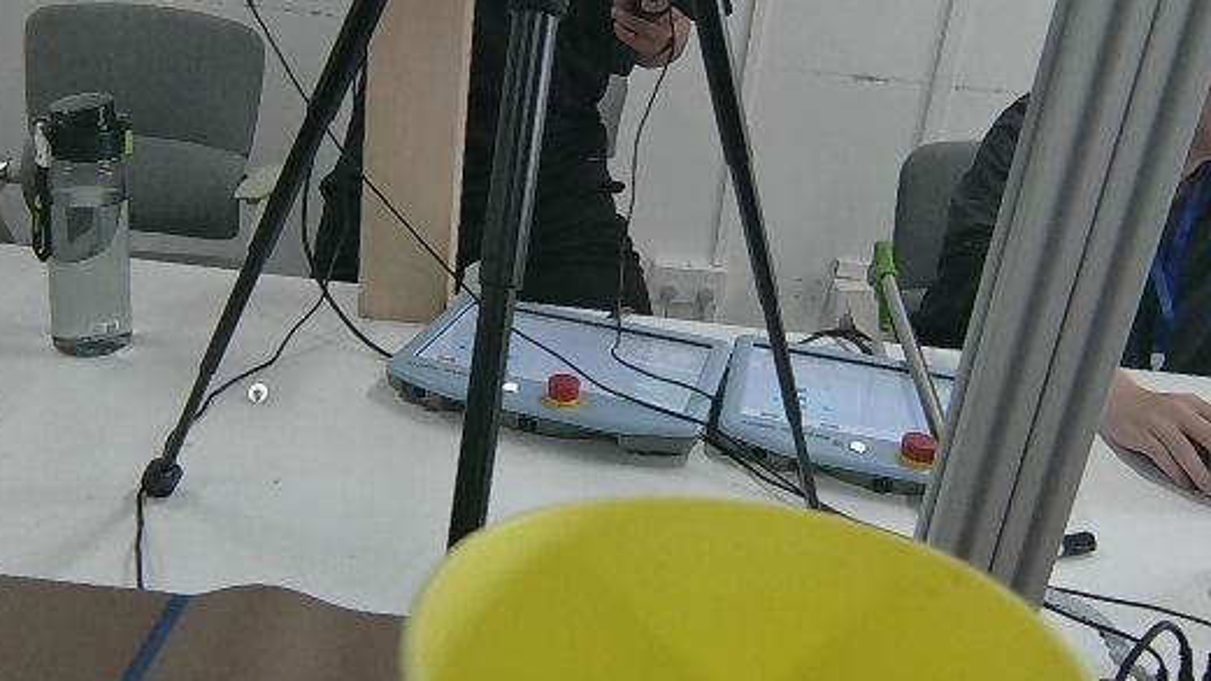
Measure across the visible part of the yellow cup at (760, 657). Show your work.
Actual span ≈ 7.5 cm
Endpoints: (400, 657), (1072, 657)
Span in pixels = 1072 − 400 = 672 px
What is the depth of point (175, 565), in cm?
74.5
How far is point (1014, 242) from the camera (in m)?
0.470
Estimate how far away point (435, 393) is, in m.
0.967
